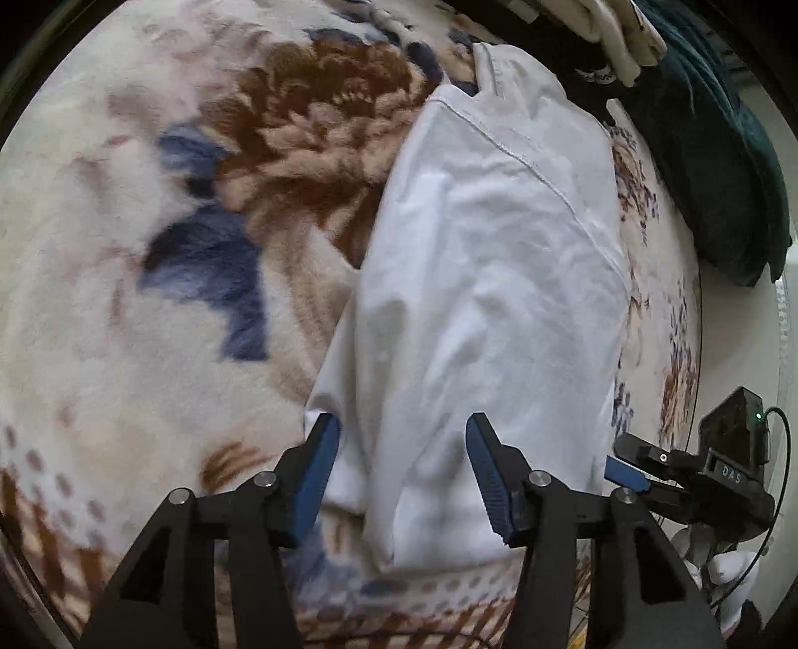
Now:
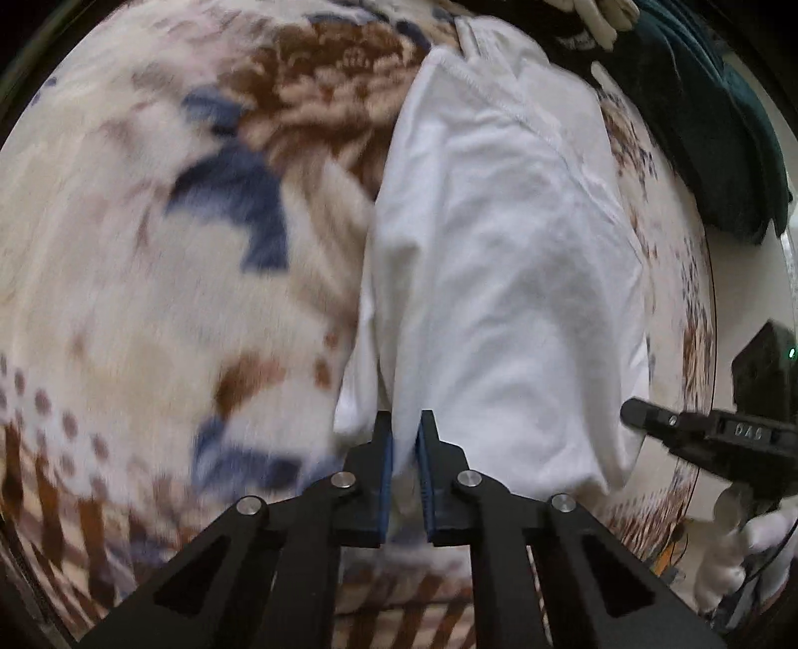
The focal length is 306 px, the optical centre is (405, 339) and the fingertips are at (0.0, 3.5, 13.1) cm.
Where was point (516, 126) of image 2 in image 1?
[525, 173]
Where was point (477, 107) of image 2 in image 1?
[484, 152]
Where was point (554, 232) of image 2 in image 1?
[547, 296]
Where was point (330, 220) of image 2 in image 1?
[312, 301]
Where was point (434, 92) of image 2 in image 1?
[437, 136]
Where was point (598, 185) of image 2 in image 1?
[601, 231]
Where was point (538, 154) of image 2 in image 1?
[544, 205]
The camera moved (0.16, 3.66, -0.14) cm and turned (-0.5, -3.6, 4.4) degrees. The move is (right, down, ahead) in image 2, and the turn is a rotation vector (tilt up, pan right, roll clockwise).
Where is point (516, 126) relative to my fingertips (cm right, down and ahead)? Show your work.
In image 1: (525, 173)
Lens distortion: too large to triangulate
Depth by eye ≈ 15.3 cm
Right of the camera ≈ 7.2 cm
Down from the camera ≈ -13.8 cm
Offset = (right, down, depth) - fingertips = (7.2, -13.8, 15.3) - (0.0, 3.5, 13.1) = (7.2, -17.3, 2.2) cm
Between the fingers? no
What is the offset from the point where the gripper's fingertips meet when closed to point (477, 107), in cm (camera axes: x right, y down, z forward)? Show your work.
In image 1: (484, 152)
Lens distortion: too large to triangulate
Depth by eye ≈ 14.4 cm
Right of the camera ≈ 4.4 cm
Down from the camera ≈ -14.3 cm
Offset = (right, down, depth) - fingertips = (4.4, -14.3, 14.4) - (0.0, 3.5, 13.1) = (4.4, -17.8, 1.3) cm
Between the fingers? no
